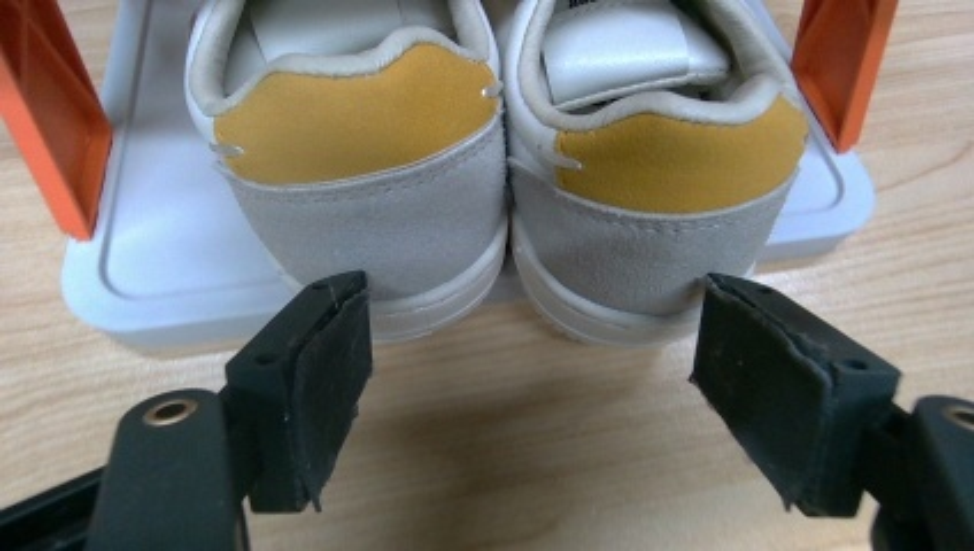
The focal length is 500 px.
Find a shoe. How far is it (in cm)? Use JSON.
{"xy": [343, 90], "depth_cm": 6.7}
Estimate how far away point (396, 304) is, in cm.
9.8
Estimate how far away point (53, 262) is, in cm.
14.8
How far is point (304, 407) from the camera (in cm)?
6.8
